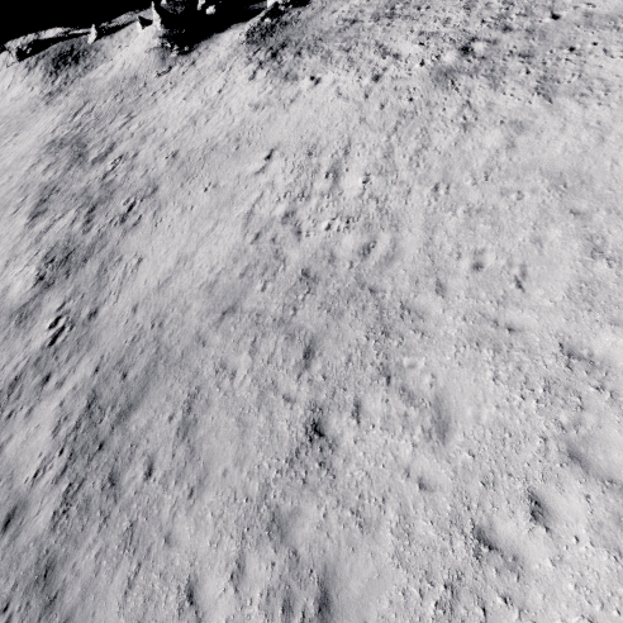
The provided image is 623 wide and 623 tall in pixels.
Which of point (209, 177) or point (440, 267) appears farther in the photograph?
point (209, 177)

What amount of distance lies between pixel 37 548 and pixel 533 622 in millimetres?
11012

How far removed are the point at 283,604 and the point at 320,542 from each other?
1.21 meters

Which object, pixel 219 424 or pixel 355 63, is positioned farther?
pixel 355 63

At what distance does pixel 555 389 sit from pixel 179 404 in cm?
977

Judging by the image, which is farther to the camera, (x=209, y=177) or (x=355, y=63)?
(x=355, y=63)

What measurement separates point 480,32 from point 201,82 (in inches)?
949

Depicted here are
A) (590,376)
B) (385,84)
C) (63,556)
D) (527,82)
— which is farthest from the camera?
(385,84)

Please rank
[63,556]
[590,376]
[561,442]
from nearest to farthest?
1. [561,442]
2. [590,376]
3. [63,556]

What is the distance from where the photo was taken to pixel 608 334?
27.9ft

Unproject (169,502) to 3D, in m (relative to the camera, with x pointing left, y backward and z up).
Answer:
(3.45, -10.11, -4.59)

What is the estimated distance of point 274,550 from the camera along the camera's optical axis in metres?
8.52

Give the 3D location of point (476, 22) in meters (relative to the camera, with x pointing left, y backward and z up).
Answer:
(-8.85, -20.84, 15.52)

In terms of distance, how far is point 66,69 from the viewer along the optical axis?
63.8 meters

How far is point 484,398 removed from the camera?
8835 millimetres

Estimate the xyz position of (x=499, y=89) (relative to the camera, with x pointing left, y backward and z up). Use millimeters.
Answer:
(-7710, -16101, 9141)

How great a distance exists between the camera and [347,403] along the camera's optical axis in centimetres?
1021

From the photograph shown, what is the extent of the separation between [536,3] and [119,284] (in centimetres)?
2419

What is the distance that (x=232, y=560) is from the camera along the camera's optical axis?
8.68m

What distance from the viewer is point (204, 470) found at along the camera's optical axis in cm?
1039

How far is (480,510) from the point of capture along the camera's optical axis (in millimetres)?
7544

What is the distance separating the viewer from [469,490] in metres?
7.84

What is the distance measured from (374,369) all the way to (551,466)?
4.33 m
